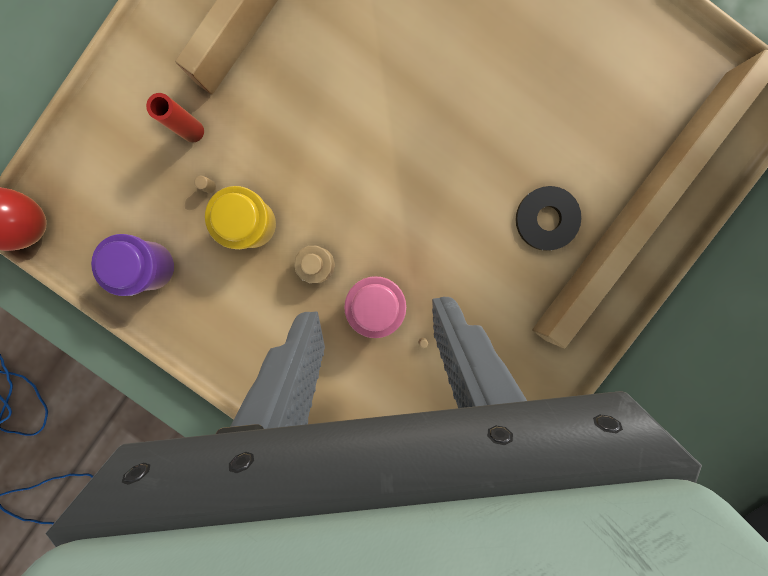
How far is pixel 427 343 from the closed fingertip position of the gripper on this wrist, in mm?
54

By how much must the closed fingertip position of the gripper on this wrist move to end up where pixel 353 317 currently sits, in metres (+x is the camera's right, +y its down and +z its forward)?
(-0.013, -0.001, 0.023)

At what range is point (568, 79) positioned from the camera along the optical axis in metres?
0.204

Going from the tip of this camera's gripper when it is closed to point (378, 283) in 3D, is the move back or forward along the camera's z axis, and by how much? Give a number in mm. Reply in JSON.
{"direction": "forward", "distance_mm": 23}

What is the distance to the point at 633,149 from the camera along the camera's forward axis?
0.676ft

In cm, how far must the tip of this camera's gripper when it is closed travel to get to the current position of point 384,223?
7.2

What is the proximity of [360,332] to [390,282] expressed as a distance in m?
0.032

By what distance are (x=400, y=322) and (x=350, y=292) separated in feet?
0.103

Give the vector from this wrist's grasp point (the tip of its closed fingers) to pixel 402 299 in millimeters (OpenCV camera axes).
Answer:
(13, -10, 23)

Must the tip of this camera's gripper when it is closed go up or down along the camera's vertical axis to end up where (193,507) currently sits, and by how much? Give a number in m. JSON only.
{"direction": "down", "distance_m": 0.021}

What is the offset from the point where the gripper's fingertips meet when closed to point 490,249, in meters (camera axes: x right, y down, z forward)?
(0.068, -0.040, 0.046)

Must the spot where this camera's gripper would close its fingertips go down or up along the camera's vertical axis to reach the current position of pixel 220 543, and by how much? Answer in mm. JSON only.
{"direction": "down", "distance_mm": 22}

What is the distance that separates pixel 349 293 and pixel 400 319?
0.101 ft

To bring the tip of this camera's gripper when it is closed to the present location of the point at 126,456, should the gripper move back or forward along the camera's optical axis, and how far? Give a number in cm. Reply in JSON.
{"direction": "back", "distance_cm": 9.1}

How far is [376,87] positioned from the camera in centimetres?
20.5

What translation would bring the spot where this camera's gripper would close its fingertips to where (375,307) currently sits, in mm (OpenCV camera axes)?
(-1, -6, 19)

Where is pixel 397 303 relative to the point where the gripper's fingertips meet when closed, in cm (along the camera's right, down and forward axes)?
(1.0, -0.8, 2.0)

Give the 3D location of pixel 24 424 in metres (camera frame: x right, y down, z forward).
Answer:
(-1.082, 0.411, 1.038)

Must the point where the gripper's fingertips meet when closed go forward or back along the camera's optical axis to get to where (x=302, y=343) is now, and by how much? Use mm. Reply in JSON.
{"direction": "back", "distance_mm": 30}

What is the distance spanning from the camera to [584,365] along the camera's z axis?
0.212 m
